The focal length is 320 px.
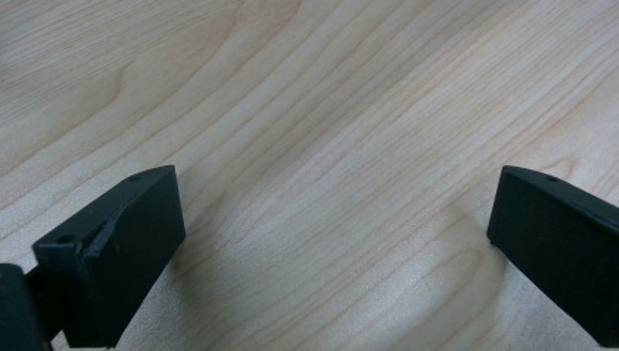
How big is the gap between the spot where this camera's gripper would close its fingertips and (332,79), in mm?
43

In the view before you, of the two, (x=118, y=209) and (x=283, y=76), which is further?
(x=283, y=76)

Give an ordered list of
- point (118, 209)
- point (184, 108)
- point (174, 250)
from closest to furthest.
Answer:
point (118, 209) → point (174, 250) → point (184, 108)

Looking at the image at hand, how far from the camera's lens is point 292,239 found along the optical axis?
0.303ft

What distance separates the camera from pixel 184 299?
0.282 feet

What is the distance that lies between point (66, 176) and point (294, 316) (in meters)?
0.09

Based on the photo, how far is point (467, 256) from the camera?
9.0 cm

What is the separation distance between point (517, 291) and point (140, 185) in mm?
101

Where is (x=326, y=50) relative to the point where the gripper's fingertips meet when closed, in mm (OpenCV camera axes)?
(-3, -56, 9)

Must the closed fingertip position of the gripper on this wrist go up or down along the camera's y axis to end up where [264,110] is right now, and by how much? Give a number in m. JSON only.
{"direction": "up", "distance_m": 0.030}

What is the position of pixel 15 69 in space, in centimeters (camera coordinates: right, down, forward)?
(-11.2, -4.0, 11.9)

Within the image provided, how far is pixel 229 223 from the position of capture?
94 millimetres

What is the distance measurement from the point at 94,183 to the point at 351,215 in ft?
0.27

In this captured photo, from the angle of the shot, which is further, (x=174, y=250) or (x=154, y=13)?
(x=154, y=13)

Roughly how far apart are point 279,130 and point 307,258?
43 millimetres

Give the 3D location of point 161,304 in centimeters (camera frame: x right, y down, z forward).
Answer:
(-4.0, 3.5, 8.5)

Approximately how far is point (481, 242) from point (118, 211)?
0.306 ft

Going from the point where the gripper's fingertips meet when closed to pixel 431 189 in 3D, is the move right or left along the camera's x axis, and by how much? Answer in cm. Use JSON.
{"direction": "right", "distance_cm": 2.8}

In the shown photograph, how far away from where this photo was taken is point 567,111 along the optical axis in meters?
0.11

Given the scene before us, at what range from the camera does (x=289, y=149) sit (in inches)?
4.11

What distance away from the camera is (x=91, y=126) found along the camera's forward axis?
0.11m

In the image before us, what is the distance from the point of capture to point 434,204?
0.10 meters

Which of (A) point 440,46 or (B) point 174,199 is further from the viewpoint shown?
(A) point 440,46

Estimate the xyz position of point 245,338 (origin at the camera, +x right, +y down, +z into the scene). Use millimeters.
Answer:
(-17, 42, 82)

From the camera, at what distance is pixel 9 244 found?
0.09m

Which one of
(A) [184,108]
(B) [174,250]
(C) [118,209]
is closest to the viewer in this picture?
(C) [118,209]

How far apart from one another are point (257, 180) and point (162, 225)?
0.03 m
